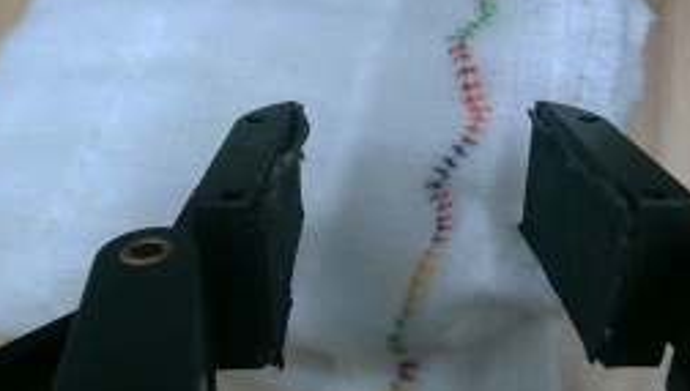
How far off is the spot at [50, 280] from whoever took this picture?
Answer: 4.3 inches.
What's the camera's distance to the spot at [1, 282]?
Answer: 4.4 inches.
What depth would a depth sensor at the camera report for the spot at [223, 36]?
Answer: 5.0 inches.
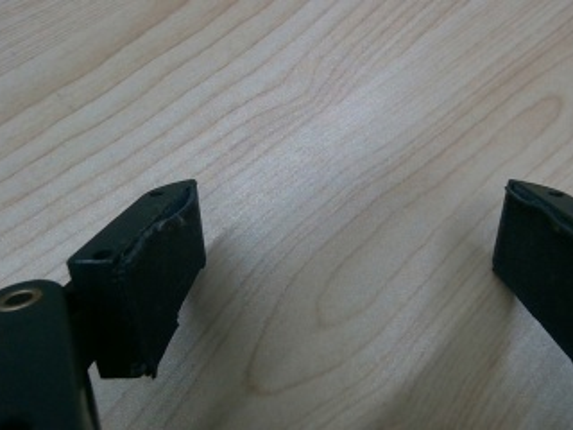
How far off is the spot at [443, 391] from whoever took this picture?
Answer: 3.4 inches.
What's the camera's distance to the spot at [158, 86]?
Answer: 5.1 inches.
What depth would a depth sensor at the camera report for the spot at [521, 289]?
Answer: 3.2 inches.
